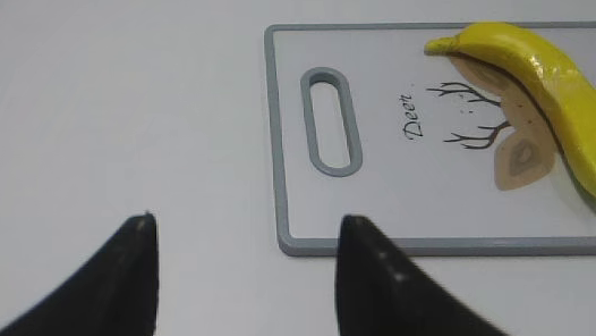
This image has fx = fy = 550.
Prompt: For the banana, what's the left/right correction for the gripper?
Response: Roughly 0.242 meters to the right.

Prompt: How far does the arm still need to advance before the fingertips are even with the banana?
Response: 0.297 meters or so.

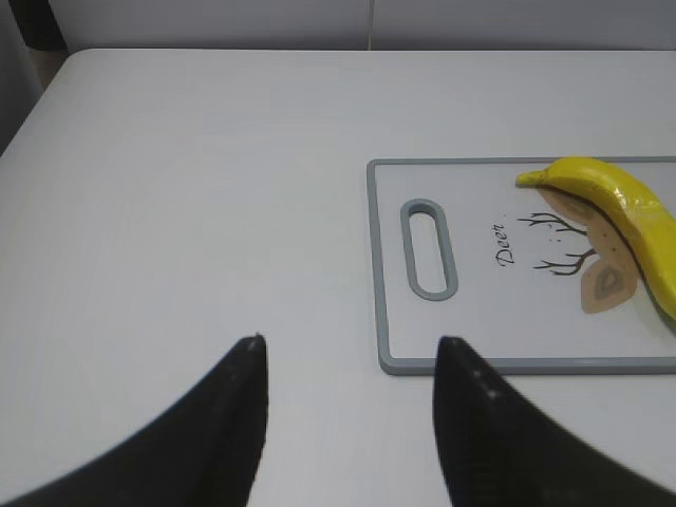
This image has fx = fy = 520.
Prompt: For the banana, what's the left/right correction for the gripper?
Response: Roughly 0.233 meters to the right.

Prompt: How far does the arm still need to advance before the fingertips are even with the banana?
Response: 0.322 meters or so.

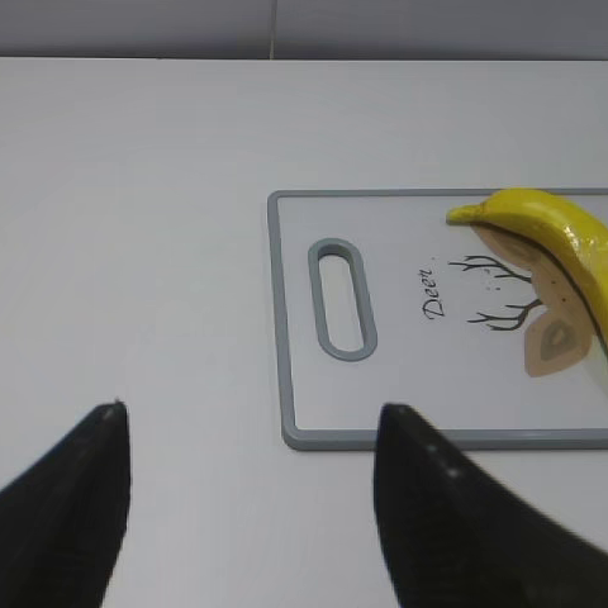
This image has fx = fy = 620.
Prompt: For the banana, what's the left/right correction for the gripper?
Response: Roughly 0.241 meters to the right.

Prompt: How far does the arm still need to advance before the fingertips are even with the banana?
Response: 0.294 meters or so.

